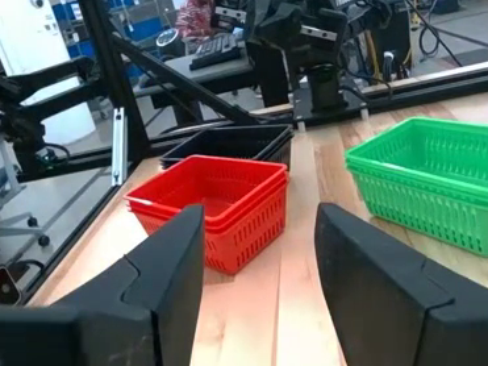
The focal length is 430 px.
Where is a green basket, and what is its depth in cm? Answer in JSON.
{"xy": [424, 179], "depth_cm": 34.5}
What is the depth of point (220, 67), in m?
1.397
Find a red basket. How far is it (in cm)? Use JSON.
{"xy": [237, 186], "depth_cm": 52.2}
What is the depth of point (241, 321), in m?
0.329
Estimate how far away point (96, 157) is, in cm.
83.3
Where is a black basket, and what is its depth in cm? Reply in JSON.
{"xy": [270, 148], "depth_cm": 57.0}
